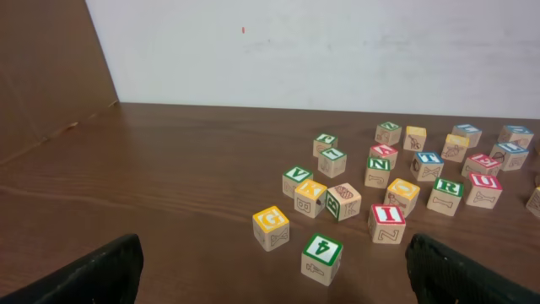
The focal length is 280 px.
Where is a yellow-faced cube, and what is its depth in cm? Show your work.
Position in the image: (271, 222)
Opposite edges: (262, 210), (280, 245)
Size in the image = √((280 - 262)² + (245 - 210)²) = 39 px
Physical size ≈ 4.1 cm
Distance = focal length · physical size / size in the image = 280 · 4.1 / 39 = 29.4 cm
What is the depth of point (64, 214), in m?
0.352
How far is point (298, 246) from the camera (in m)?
0.298
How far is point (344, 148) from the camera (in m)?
0.470
